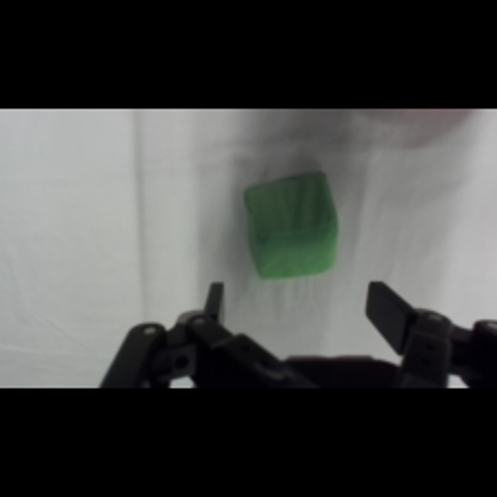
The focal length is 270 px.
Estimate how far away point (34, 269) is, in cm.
30.7
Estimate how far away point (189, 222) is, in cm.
28.5
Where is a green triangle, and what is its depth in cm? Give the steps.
Location: (291, 225)
Opposite edges: (283, 178), (302, 276)
Size in pixels = √((302 − 283)² + (276 − 178)²) = 100 px
Physical size ≈ 9.7 cm
Depth = focal length × physical size ÷ size in pixels = 270 × 9.7 ÷ 100 = 26.2 cm
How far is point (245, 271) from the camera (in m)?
0.29
